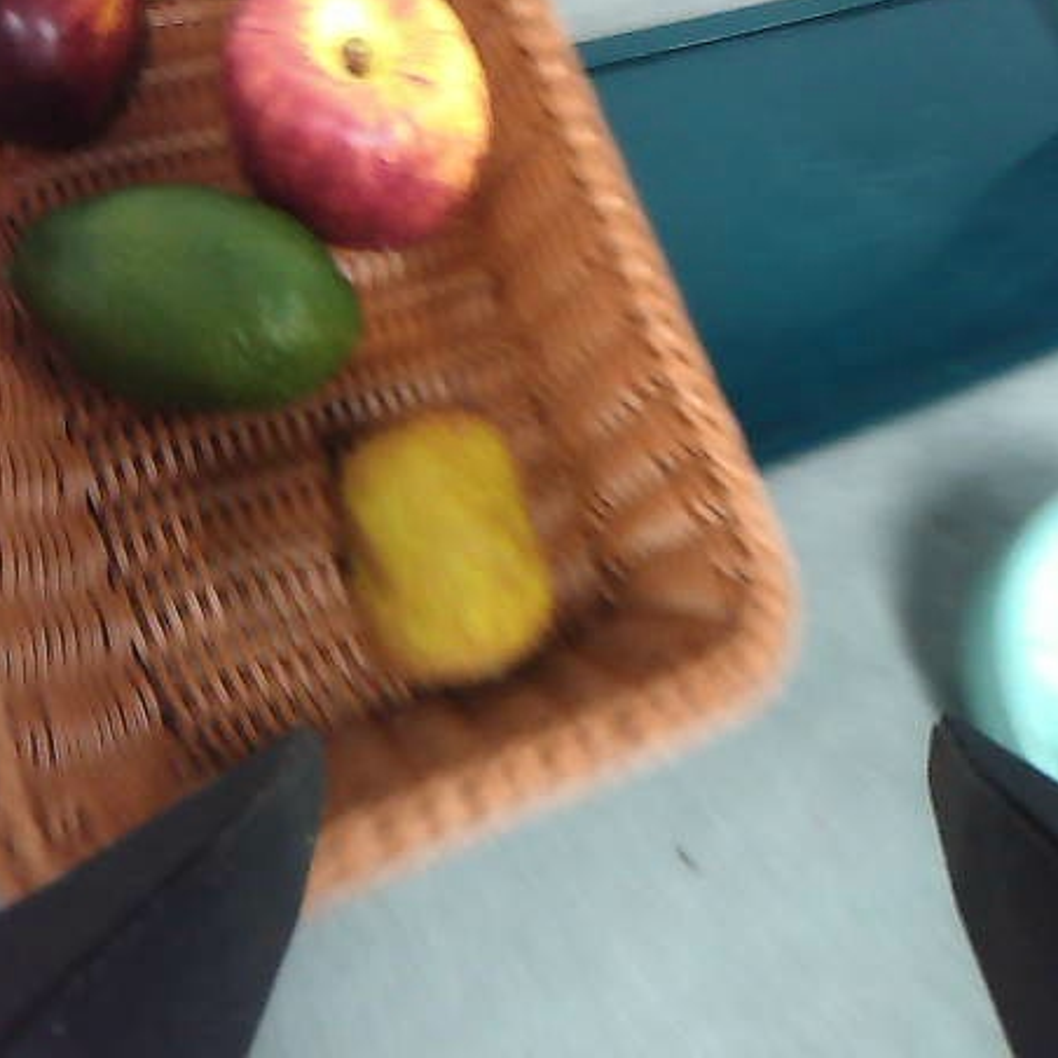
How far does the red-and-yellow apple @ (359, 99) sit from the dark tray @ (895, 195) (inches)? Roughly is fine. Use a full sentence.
The distance from the dark tray @ (895, 195) to the red-and-yellow apple @ (359, 99) is 8 in.
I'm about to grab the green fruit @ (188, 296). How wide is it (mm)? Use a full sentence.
The width across the green fruit @ (188, 296) works out to 58 mm.
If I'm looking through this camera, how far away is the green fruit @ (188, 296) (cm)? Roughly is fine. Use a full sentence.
The green fruit @ (188, 296) lies at roughly 26 cm from the camera.
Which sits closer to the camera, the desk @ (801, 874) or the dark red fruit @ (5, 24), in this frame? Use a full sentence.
Of the desk @ (801, 874) and the dark red fruit @ (5, 24), the camera is closer to the dark red fruit.
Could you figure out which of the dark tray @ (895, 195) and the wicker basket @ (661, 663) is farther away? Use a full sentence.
Between the dark tray @ (895, 195) and the wicker basket @ (661, 663), the greater distance from the camera belongs to the dark tray.
